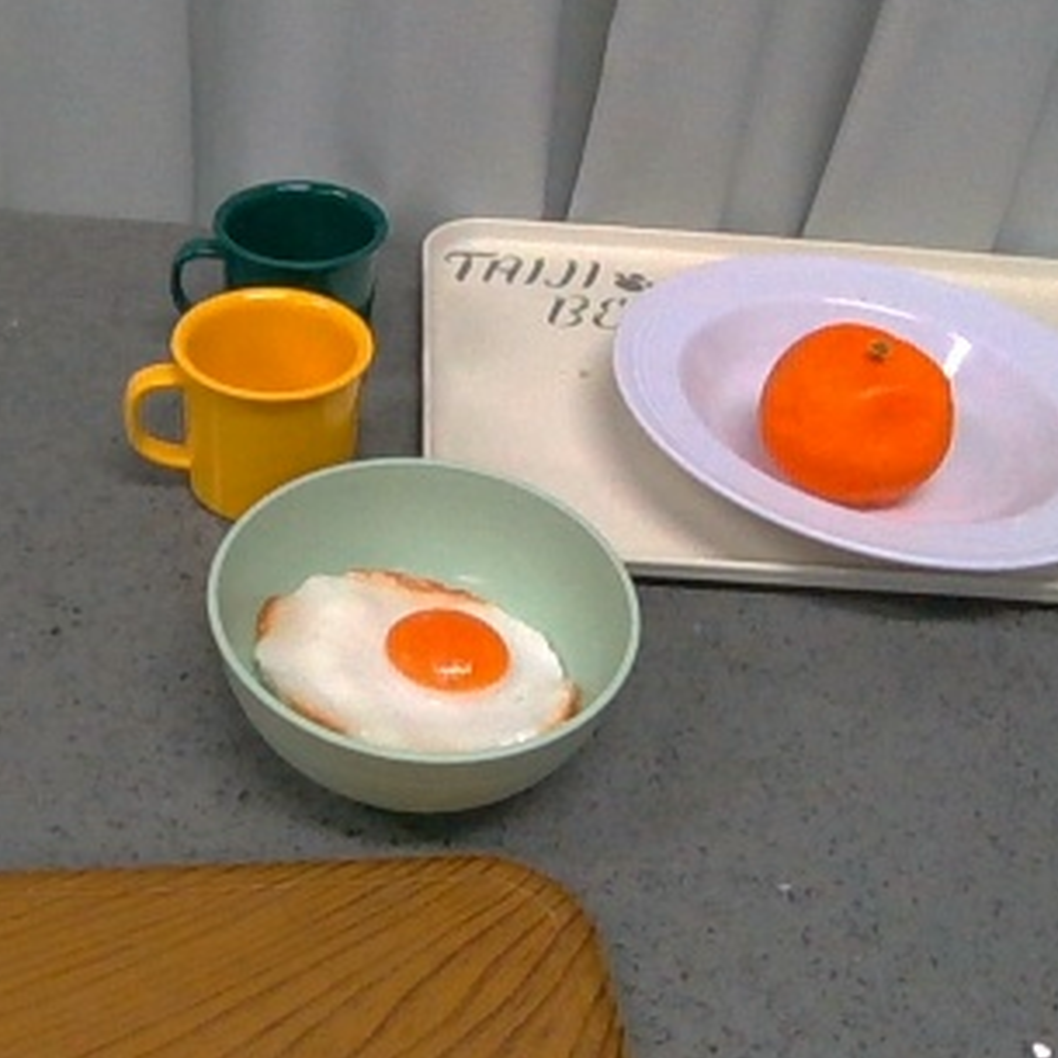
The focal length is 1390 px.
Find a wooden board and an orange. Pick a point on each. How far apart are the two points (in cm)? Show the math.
Wooden board: pixel (379, 1028), depth ≈ 35.9 cm
Orange: pixel (858, 407), depth ≈ 53.8 cm
Gap across the image ≈ 24.7 cm
Depth gap = 53.8 - 35.9 = 17.9 cm
Total distance = √(gap across the image² + depth gap²) = √(24.7² + 17.9²) = 30.5 cm
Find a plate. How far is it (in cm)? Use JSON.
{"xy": [1042, 483], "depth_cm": 58.6}
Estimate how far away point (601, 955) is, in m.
0.384
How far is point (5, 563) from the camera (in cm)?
52.1
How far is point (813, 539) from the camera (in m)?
0.557
